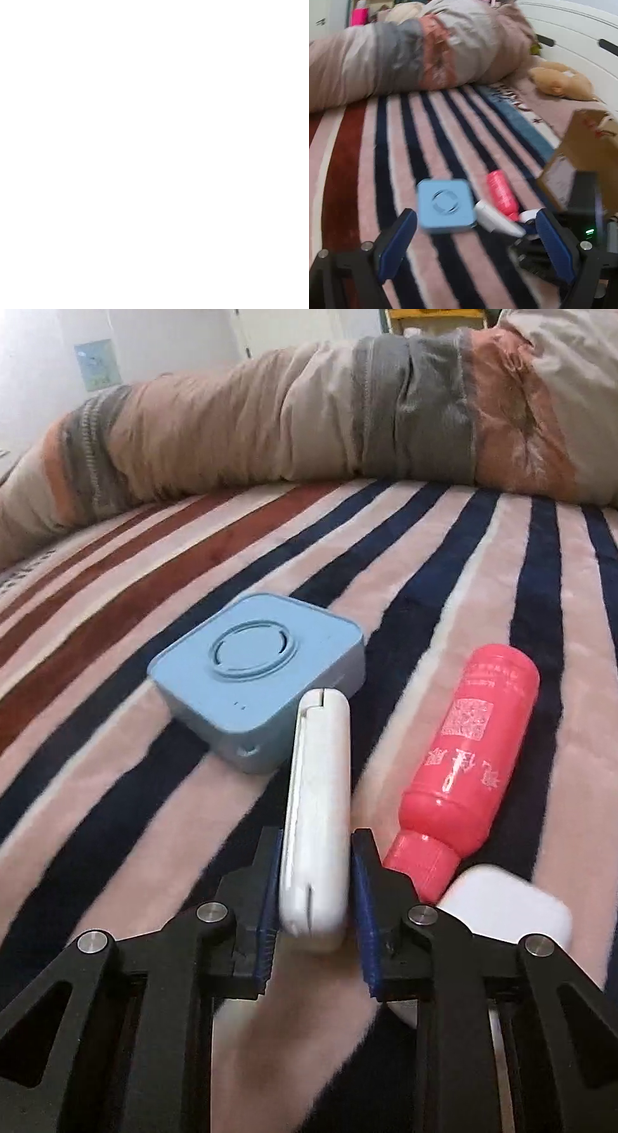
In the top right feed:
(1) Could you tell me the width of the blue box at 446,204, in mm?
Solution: About 82 mm, judging by the image.
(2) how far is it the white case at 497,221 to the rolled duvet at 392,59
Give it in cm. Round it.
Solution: Close to 48 cm.
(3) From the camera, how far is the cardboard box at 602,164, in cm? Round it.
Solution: The camera is 20 cm from the cardboard box at 602,164.
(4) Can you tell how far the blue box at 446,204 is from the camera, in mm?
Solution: I'd estimate 241 mm.
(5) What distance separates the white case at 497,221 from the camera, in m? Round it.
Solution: Roughly 0.24 m.
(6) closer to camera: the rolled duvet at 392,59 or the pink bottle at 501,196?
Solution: The pink bottle is nearer.
